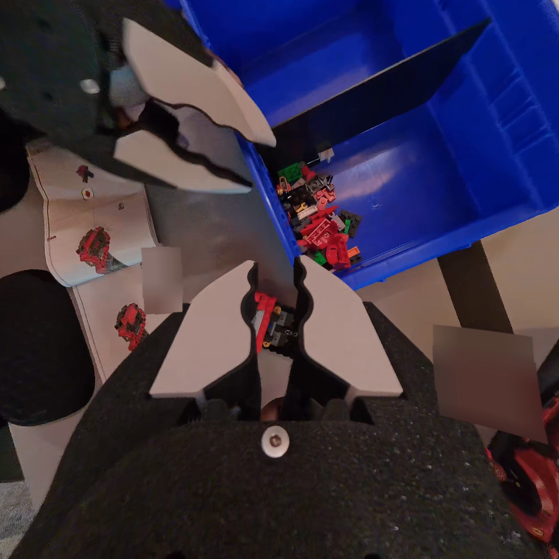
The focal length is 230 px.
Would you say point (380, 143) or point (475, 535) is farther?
point (380, 143)

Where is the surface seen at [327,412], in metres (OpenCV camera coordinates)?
(0.012, 0.033, 0.058)

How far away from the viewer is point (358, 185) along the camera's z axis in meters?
0.259

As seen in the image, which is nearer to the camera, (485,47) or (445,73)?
(485,47)

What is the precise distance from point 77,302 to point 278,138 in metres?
0.306

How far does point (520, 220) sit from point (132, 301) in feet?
1.285

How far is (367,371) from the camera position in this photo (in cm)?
6.8

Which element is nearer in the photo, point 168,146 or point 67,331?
point 168,146

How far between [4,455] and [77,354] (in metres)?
0.240

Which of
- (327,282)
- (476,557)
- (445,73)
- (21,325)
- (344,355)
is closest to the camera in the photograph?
(476,557)

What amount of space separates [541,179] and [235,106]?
0.753ft

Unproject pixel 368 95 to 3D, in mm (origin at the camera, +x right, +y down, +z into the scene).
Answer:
(76, -157, 200)

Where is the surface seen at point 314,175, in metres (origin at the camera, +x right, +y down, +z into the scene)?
(0.038, -0.114, 0.257)

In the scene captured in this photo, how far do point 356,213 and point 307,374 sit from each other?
227mm

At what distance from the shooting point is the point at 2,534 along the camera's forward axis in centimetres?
108.5

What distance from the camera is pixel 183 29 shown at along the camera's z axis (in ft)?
0.375

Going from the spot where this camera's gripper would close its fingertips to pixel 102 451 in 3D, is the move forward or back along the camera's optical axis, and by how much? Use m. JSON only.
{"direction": "back", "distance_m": 0.092}

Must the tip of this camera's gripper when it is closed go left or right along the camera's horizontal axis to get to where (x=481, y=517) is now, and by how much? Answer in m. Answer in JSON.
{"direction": "right", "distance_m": 0.037}

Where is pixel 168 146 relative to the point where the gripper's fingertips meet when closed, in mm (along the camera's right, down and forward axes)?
(-71, -78, 10)

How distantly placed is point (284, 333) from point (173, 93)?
219mm

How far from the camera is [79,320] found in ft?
0.960

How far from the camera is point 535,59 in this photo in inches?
6.19

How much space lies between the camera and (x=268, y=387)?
0.273m

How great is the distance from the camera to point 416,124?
0.826 feet

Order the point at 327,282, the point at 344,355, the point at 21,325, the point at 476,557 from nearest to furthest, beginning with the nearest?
the point at 476,557
the point at 344,355
the point at 327,282
the point at 21,325

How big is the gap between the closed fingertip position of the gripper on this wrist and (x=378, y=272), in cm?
10.6

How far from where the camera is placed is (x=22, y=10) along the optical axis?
10.1 centimetres
